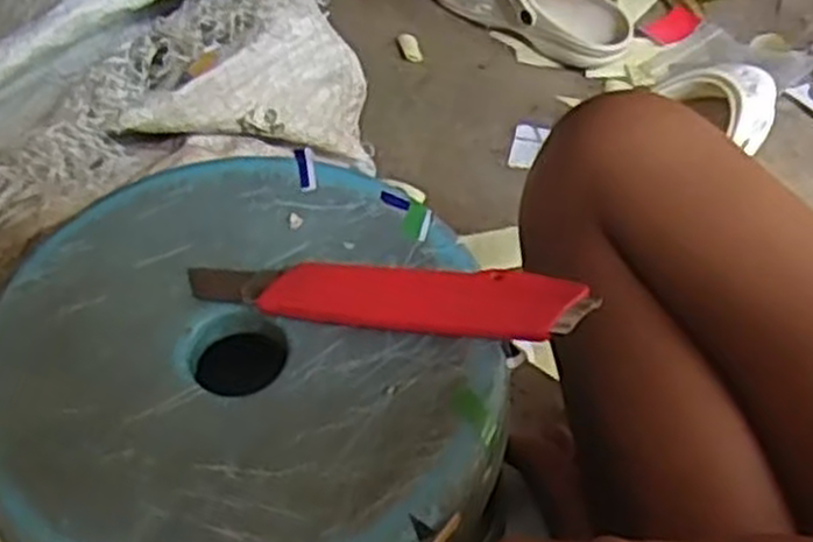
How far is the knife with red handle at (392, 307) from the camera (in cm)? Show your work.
Endpoints: (190, 289), (595, 307)
Actual size ≈ 17.4 cm
Size in the image = sqrt((595 - 190)^2 + (307 - 289)^2) = 405 px
Focal length ≈ 920 px
Depth = focal length * actual size / size in the image = 920 * 17.4 / 405 = 39.5 cm
